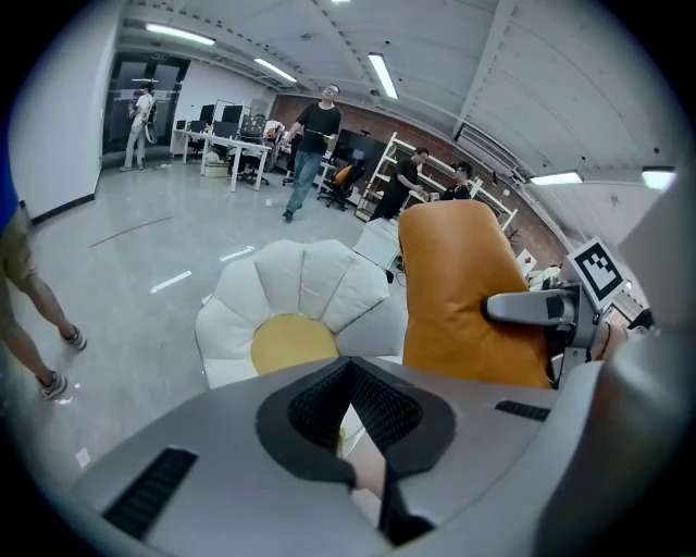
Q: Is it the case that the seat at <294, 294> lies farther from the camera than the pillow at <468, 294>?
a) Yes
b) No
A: a
